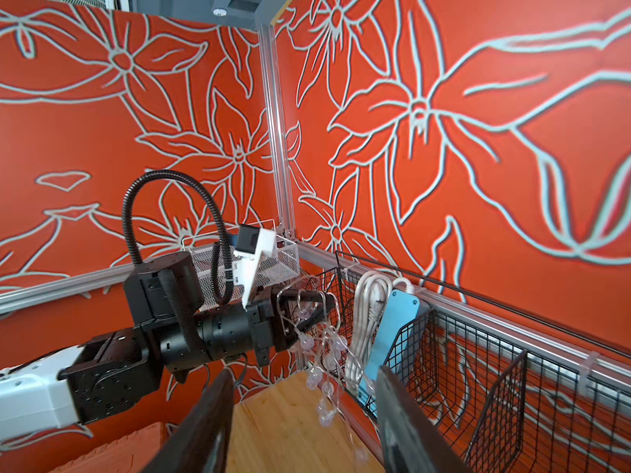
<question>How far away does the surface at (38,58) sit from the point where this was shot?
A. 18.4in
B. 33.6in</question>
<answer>A</answer>
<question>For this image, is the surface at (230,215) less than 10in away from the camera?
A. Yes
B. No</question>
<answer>B</answer>
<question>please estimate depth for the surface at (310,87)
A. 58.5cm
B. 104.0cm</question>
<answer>A</answer>
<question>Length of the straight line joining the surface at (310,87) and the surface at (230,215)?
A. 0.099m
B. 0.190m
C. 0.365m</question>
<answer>C</answer>
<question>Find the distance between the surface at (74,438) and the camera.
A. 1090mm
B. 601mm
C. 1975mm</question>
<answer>B</answer>
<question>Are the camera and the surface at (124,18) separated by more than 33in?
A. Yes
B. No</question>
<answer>B</answer>
